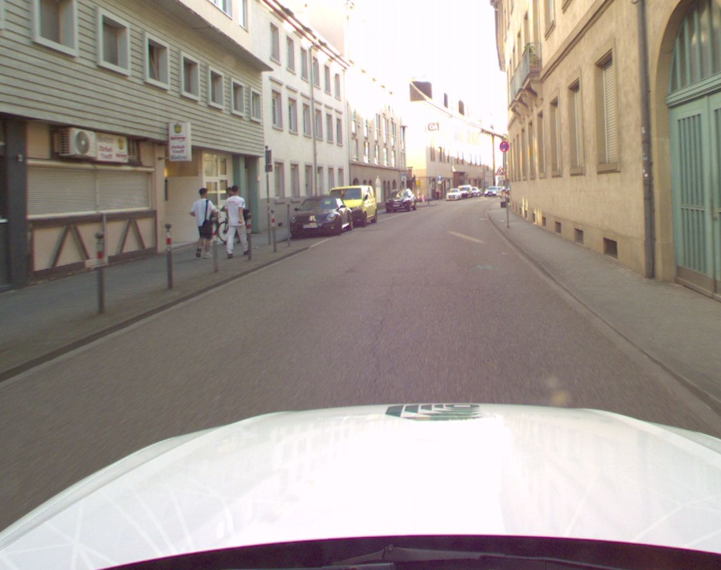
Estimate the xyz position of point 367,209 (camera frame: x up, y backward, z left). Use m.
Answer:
(3.53, -26.52, -0.46)

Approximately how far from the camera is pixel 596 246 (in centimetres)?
1175

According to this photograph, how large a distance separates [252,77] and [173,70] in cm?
659

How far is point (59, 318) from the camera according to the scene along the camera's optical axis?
7.97 meters

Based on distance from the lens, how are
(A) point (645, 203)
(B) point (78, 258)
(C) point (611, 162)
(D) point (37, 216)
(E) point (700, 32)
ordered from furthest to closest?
(B) point (78, 258) → (D) point (37, 216) → (C) point (611, 162) → (A) point (645, 203) → (E) point (700, 32)

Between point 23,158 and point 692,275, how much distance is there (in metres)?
11.1

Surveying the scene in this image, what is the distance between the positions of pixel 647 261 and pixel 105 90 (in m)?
11.1

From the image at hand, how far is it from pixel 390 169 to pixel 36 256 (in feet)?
137

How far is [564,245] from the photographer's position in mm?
13151

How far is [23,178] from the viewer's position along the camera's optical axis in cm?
1042

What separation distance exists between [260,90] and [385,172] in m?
27.0

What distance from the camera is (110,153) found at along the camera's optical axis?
12869 millimetres

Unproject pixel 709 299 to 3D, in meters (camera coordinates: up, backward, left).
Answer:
(-0.19, -6.97, -4.46)

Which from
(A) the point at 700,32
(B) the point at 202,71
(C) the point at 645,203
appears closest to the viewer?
(A) the point at 700,32

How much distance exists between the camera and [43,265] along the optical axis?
1133 centimetres

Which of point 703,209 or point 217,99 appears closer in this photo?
point 703,209

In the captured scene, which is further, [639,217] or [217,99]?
[217,99]

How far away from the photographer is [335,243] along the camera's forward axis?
17.3 m

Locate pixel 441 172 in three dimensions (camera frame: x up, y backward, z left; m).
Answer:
(15.07, -76.22, -11.25)

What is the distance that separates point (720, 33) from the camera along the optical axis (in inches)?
241

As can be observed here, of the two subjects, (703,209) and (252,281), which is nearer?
(703,209)

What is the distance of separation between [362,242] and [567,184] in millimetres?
6049

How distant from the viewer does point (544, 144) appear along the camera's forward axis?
19074 millimetres
